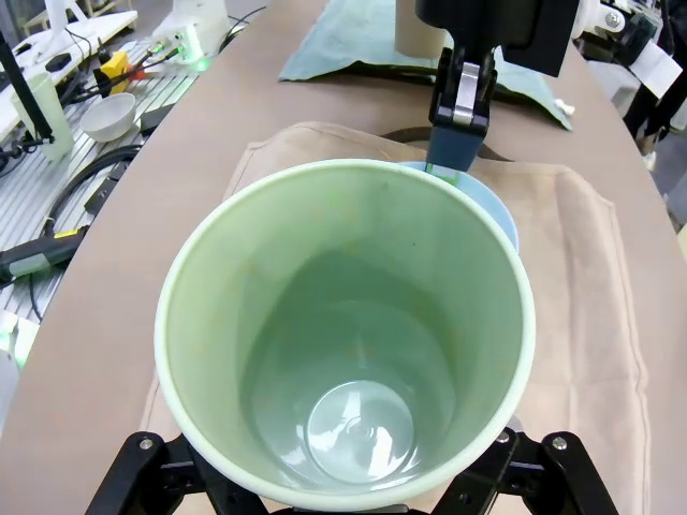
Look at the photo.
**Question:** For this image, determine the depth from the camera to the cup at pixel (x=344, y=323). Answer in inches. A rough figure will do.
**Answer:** 7 in.

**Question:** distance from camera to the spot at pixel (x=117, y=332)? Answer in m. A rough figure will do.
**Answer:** 0.25 m.

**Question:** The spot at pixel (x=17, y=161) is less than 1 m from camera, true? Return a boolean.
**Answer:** True

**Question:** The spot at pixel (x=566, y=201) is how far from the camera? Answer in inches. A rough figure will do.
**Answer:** 12 in.

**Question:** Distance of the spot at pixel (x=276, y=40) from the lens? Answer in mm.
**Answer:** 499 mm.

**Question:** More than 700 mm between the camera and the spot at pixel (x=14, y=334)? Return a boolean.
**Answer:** False

